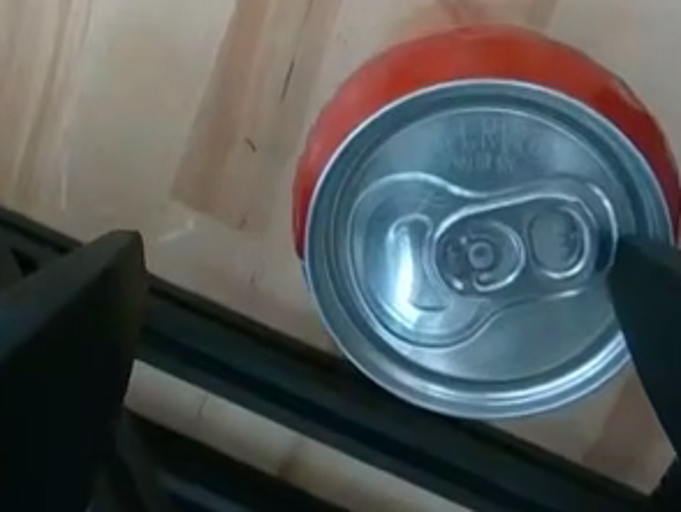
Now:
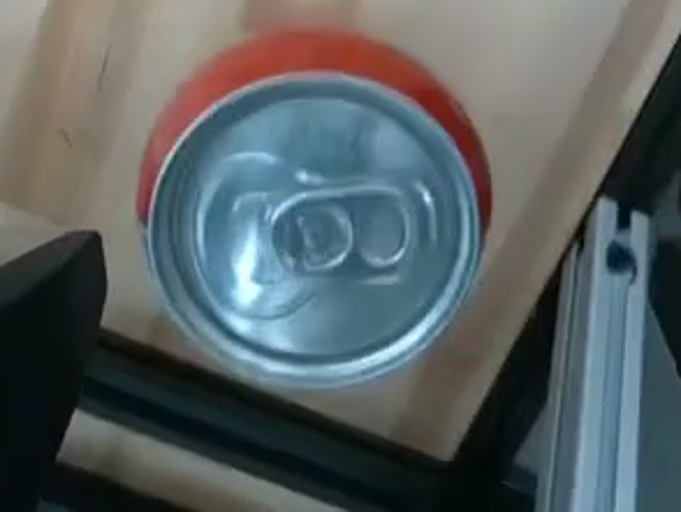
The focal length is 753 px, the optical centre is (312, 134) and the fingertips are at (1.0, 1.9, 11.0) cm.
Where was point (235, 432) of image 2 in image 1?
[417, 447]
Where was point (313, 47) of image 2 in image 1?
[482, 52]
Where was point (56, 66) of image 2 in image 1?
[242, 76]
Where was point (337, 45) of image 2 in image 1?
[508, 48]
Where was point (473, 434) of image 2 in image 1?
[677, 467]
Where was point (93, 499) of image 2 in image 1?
[273, 501]
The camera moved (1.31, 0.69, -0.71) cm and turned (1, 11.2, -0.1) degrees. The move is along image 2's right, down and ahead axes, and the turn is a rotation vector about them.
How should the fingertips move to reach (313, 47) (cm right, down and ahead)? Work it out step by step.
In image 1: (482, 52)
Lens distortion: small
Corrected for the turn = (482, 52) rotated by (-1, -11.2, 0.1) degrees = (332, 67)
Shift in y = 67 - 47 = 20 px
Pixels from centre = 67 - 134 = -67 px
Depth = (focal length * move down - pixels from centre * move ahead) / shift = (753 * 0.69 - (-67) * (-0.71)) / 20 = (519.57 - 47.57) / 20 = 472 / 20 = 23.6 cm
Right of the camera = (x - centre x) * depth / focal length = (313 - 312) * 23.6 / 753 = 0.0 cm
Down from the camera = (y - centre y) * depth / focal length = (47 - 134) * 23.6 / 753 = -2.7 cm
Offset = (right, down, depth) - fingertips = (0.0, -2.7, 23.6) - (1.0, 1.9, 11.0) = (-1.0, -4.6, 12.6) cm
Would closing now pinch that exact spot? no
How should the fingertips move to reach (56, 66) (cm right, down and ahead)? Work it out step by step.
In image 1: (242, 76)
Lens distortion: small
Corrected for the turn = (242, 76) rotated by (-1, -11.2, 0.1) degrees = (89, 87)
Shift in x = 89 - 56 = 33 px
Pixels from centre = 89 - 312 = -223 px
Depth = (focal length * move right - pixels from centre * move ahead) / shift = (753 * 1.31 - (-223) * (-0.71)) / 33 = (986.43 - 158.33) / 33 = 828.1 / 33 = 25.1 cm
Right of the camera = (x - centre x) * depth / focal length = (56 - 312) * 25.1 / 753 = -8.5 cm
Down from the camera = (y - centre y) * depth / focal length = (66 - 134) * 25.1 / 753 = -2.3 cm
Offset = (right, down, depth) - fingertips = (-8.5, -2.3, 25.1) - (1.0, 1.9, 11.0) = (-9.5, -4.2, 14.1) cm
Would closing now pinch that exact spot? no
